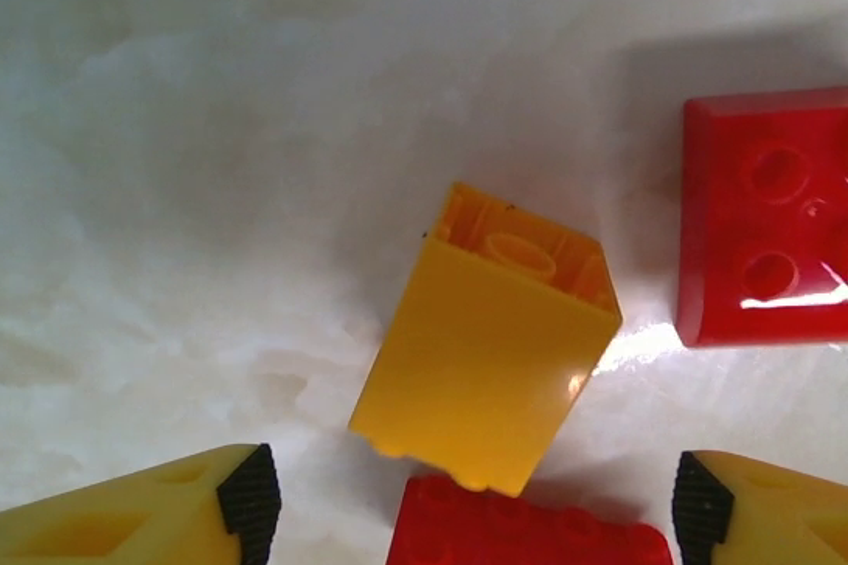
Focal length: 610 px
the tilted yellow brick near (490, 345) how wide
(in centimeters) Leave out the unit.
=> 3.1
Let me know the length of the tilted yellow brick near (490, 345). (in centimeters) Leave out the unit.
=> 4.8
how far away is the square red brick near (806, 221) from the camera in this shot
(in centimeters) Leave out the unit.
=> 9.2
